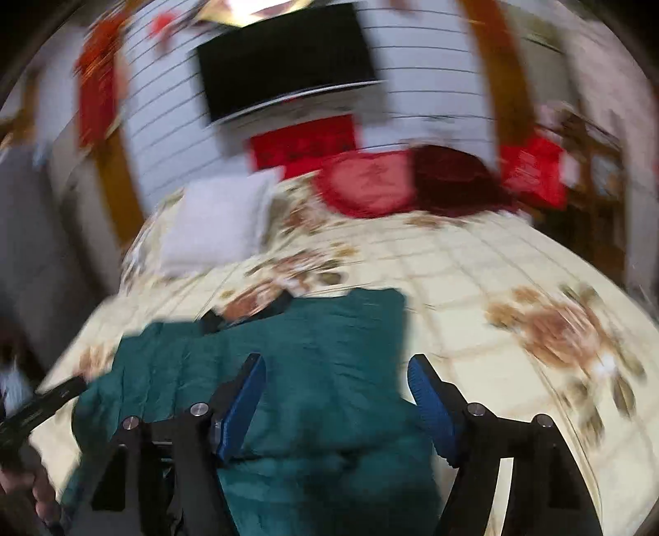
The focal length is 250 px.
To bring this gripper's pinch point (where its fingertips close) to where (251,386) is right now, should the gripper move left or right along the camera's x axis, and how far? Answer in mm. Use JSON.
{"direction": "left", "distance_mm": 33}

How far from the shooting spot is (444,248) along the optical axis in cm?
50.7

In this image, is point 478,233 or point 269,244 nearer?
point 478,233

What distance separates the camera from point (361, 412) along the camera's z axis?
0.609ft

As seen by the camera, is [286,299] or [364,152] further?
[364,152]

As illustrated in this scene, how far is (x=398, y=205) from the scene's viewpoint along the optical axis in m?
0.876

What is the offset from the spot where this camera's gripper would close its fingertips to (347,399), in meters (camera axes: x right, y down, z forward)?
(0.011, 0.050, 0.064)

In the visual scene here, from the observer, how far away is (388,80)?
773 mm

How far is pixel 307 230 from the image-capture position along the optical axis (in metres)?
0.889

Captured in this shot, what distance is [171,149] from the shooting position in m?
0.882

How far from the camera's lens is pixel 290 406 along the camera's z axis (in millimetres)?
187

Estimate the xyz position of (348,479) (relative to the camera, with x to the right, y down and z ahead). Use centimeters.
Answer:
(1.3, 14.6, 16.0)

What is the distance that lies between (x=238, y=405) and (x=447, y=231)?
0.633m

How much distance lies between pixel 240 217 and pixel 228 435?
0.774 m

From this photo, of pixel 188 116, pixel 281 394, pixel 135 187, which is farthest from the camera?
pixel 135 187

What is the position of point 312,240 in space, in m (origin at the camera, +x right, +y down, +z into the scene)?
(-0.058, -0.156, 0.756)

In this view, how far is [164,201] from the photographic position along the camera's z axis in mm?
898

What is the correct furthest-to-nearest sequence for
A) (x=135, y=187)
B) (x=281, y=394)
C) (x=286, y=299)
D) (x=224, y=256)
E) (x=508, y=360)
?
(x=135, y=187)
(x=224, y=256)
(x=286, y=299)
(x=508, y=360)
(x=281, y=394)

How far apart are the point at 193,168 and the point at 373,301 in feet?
3.649

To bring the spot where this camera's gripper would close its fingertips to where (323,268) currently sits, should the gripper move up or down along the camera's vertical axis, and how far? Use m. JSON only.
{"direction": "up", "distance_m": 0.087}

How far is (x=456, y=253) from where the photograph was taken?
47.6cm

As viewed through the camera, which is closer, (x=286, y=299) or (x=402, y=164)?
(x=286, y=299)

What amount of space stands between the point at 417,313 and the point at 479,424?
293 mm

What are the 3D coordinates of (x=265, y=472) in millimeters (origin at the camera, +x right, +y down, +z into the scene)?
(-56, 152, 171)

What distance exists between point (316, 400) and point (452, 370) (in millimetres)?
157

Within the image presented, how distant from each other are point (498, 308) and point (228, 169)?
1.119m

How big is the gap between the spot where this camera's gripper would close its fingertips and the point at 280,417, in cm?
8.9
